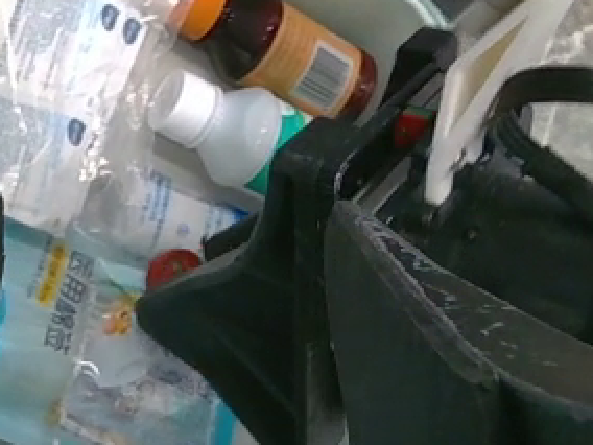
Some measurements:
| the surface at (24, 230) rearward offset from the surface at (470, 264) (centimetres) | 10 |
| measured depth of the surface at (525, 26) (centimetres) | 17 |
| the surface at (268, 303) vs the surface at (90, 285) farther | surface at (90, 285) |
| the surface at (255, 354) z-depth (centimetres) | 23 |
